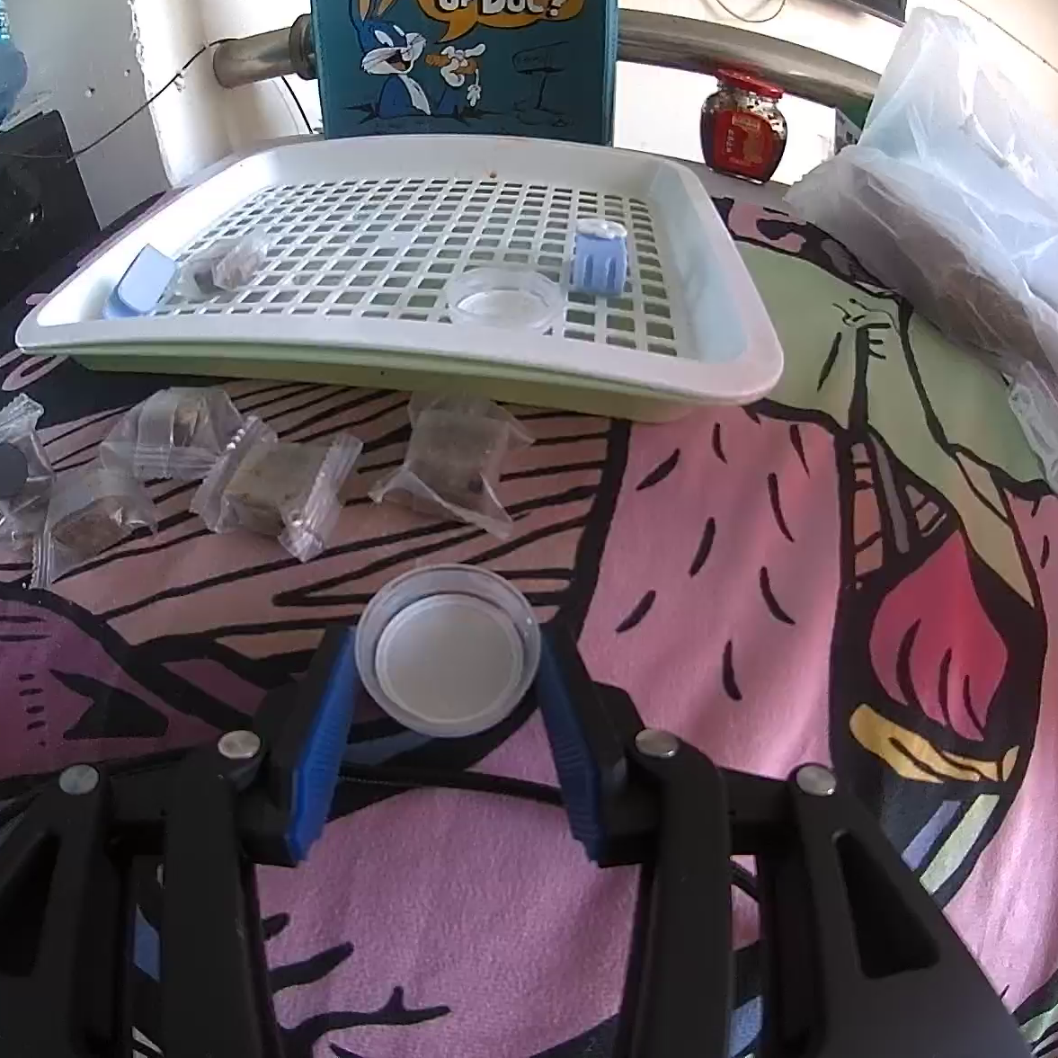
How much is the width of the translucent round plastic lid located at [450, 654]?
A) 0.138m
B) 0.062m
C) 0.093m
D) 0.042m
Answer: D) 0.042m
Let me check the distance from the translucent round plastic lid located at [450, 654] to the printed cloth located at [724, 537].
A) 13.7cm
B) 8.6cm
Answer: B) 8.6cm
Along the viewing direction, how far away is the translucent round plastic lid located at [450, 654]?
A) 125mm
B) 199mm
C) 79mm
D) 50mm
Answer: A) 125mm
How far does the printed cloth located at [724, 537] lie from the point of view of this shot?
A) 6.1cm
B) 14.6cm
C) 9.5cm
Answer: B) 14.6cm
